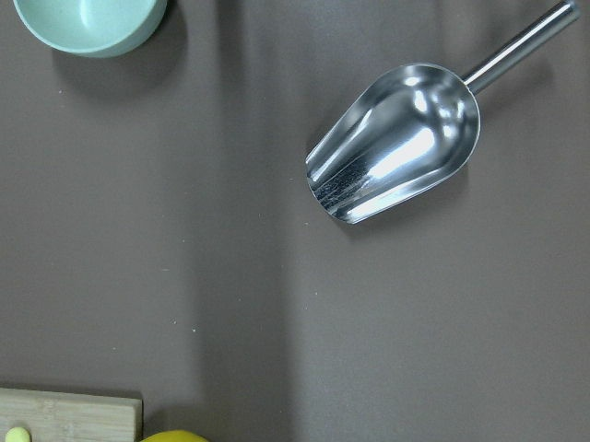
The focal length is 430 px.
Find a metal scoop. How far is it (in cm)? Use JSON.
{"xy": [397, 143], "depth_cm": 35.6}
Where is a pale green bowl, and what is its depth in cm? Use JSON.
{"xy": [88, 23], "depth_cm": 40.3}
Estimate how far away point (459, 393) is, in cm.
37.5
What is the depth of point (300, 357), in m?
0.389
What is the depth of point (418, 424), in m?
0.378
